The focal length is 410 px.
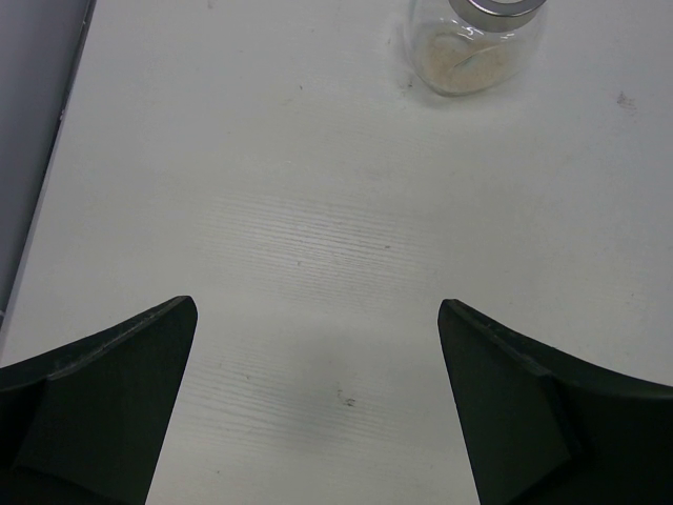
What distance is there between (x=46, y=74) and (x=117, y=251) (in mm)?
178

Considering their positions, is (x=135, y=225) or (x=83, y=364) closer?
(x=83, y=364)

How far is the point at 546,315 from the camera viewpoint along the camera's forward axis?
33.9cm

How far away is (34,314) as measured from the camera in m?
0.334

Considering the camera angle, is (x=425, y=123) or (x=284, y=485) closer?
(x=284, y=485)

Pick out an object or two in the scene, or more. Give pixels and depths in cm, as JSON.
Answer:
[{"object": "bench", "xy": [315, 158], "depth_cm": 35.0}]

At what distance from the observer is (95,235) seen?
34.1 centimetres

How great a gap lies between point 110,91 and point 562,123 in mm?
395

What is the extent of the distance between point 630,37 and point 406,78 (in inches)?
8.19

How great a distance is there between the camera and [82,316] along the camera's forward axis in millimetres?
334

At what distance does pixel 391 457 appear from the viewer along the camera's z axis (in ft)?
1.068

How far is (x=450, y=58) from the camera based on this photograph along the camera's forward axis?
0.302m

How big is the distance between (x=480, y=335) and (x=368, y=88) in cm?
30.0

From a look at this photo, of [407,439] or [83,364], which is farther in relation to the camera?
[407,439]

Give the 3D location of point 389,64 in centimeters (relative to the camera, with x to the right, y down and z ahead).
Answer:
(5.1, -17.2, 36.0)

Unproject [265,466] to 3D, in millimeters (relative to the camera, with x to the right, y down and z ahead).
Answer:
(-53, 164, 324)

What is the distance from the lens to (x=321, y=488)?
322mm

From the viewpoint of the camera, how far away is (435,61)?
31.3 cm
